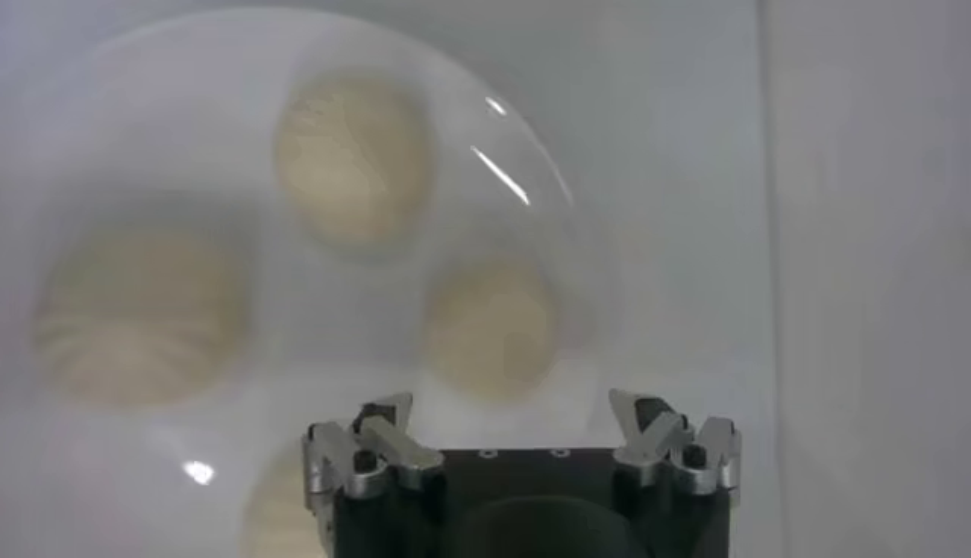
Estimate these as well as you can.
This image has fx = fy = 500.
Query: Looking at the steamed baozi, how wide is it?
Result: About 8.1 cm.
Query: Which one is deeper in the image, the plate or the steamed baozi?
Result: My answer is the plate.
